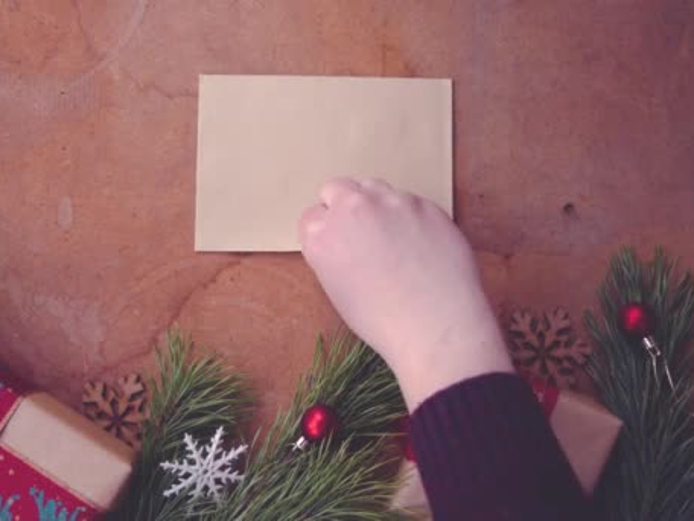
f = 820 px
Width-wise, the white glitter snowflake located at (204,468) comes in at 5.6 centimetres.
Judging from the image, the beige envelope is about 17.1 centimetres long.
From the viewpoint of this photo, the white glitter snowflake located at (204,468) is 48.1 centimetres away.
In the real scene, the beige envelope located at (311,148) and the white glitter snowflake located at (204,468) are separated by 21.3 centimetres, point to point.
